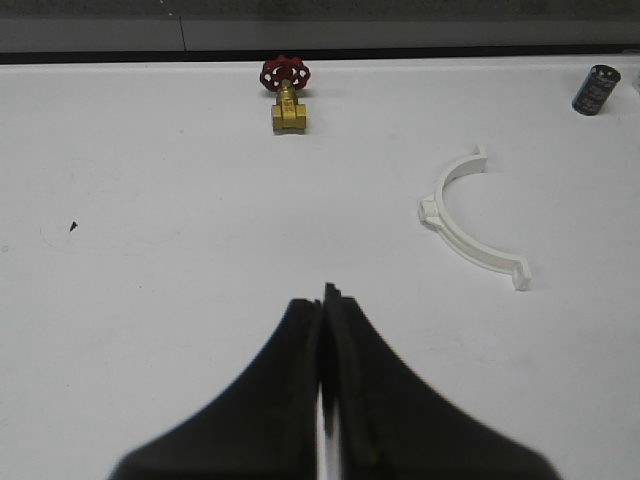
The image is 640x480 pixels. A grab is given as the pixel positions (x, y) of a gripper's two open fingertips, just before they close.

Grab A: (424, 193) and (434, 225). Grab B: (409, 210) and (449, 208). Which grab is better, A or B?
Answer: B

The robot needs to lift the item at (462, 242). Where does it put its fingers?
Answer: [[408, 216], [454, 215]]

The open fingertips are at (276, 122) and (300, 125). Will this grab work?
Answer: No

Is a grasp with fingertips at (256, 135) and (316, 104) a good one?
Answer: Yes

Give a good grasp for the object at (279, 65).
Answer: [[266, 99], [307, 100]]

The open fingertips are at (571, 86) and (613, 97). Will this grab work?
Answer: Yes

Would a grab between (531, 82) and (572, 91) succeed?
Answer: No

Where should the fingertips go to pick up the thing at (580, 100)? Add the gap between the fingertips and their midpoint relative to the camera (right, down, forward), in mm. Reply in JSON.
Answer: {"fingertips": [[569, 85], [616, 105]], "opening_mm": 51, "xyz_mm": [292, -131, 531]}

